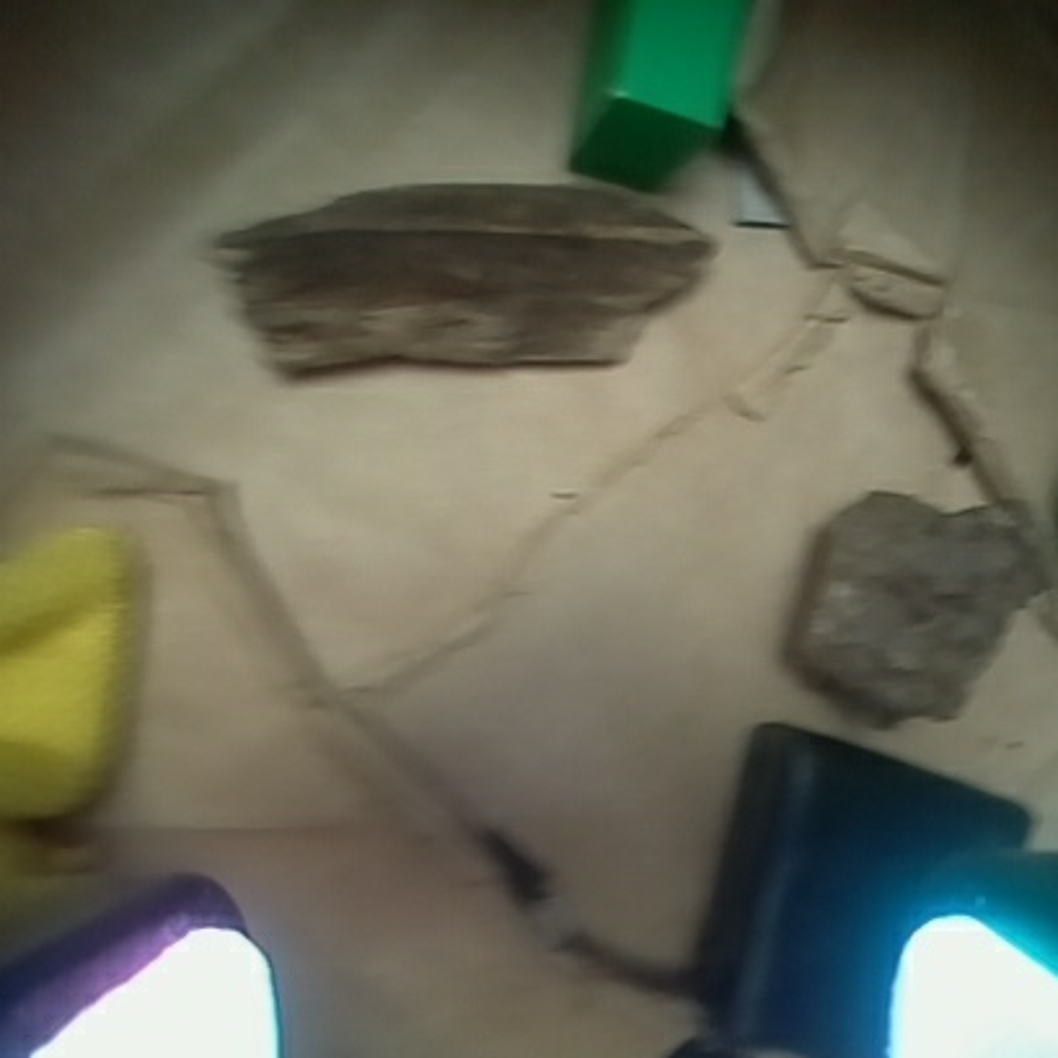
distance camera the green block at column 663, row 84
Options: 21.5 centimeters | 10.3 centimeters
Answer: 10.3 centimeters
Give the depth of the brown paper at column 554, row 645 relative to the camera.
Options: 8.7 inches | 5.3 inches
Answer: 5.3 inches
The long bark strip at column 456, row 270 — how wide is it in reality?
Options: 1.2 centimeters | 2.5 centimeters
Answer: 2.5 centimeters
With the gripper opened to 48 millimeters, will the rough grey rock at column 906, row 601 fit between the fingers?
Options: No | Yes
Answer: Yes
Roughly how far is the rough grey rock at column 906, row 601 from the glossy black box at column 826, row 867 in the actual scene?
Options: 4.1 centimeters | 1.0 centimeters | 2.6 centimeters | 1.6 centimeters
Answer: 4.1 centimeters
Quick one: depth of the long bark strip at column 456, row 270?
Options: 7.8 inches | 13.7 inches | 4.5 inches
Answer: 4.5 inches
